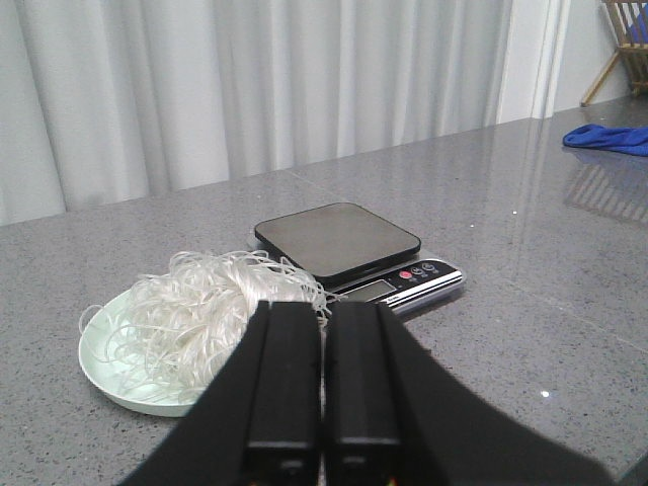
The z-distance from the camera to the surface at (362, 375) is 9.0 cm.
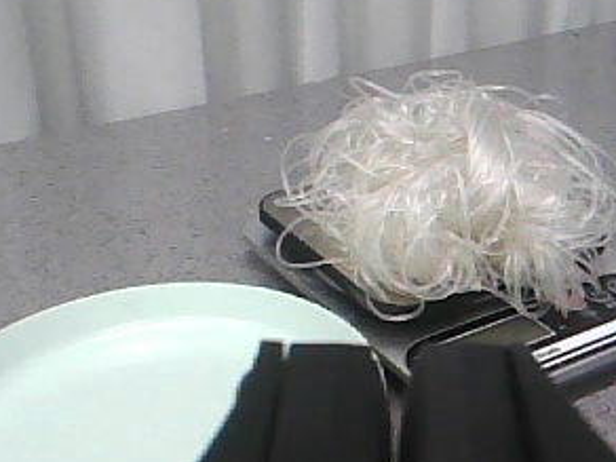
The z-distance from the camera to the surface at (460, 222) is 43.3 cm.
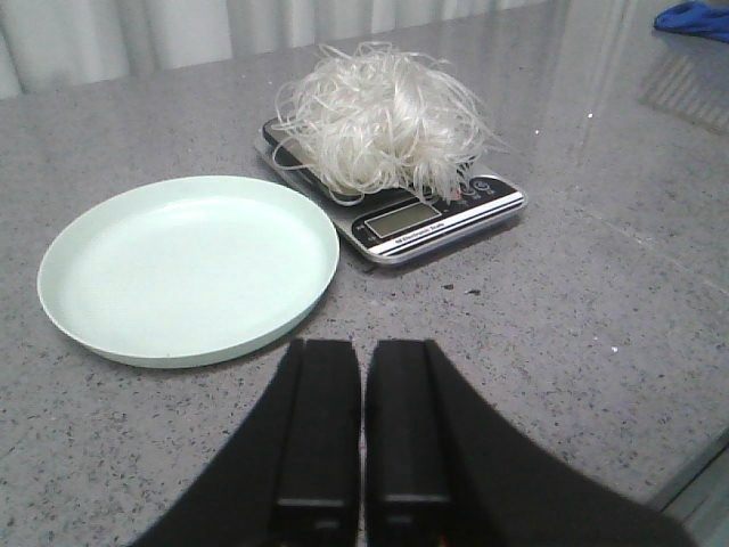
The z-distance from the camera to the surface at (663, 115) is 60.9 cm.
